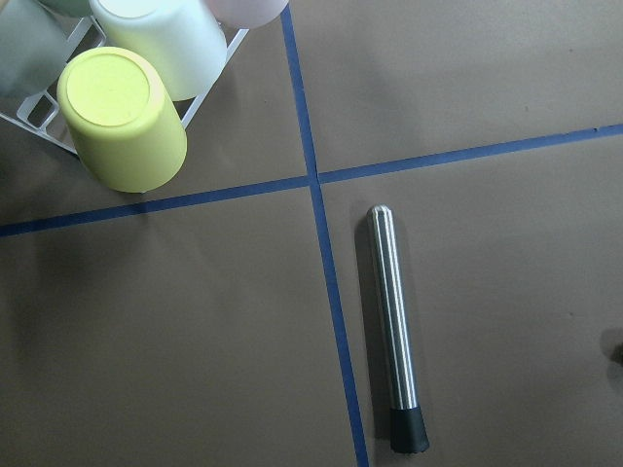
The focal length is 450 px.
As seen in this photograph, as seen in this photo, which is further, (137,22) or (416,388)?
(416,388)

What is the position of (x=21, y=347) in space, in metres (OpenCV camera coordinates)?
(-0.252, 0.097, 0.392)

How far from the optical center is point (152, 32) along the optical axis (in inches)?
10.44

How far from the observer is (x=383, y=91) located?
0.415m

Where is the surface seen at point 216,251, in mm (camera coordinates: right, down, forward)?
(-85, 14, 402)

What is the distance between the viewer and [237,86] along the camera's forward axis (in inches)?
16.27

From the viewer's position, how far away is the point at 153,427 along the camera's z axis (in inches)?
15.33

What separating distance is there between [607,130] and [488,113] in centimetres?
11.2

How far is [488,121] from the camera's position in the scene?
16.32 inches

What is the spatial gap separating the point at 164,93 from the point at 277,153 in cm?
15.7

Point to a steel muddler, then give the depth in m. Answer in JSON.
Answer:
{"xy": [394, 331], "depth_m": 0.383}

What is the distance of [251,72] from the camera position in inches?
16.31

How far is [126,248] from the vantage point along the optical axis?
40.1 centimetres

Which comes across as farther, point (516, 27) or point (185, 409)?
point (516, 27)

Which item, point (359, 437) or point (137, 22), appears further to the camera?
point (359, 437)

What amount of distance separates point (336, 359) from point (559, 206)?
244 mm

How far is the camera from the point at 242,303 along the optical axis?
39.9 centimetres

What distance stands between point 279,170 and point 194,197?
0.264ft
